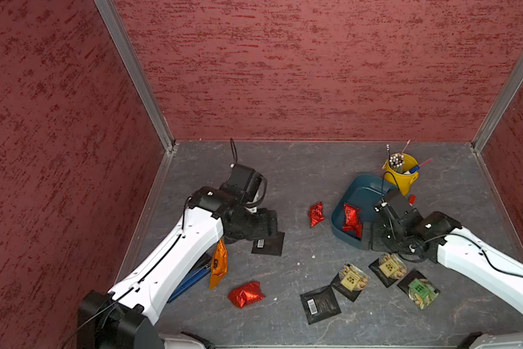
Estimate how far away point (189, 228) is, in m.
0.52
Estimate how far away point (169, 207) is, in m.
1.05
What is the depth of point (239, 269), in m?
0.92
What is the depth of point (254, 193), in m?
0.68
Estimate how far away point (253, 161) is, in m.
1.19
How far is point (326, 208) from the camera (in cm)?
104.8
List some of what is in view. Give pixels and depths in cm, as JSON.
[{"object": "black barcode tea bag", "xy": [321, 303], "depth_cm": 85.8}]
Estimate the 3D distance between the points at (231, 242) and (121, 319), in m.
0.34
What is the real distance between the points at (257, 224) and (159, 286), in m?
0.30
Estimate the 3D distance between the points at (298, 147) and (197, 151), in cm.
37.6
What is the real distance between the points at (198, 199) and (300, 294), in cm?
45.1
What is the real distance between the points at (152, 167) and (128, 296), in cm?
83.0
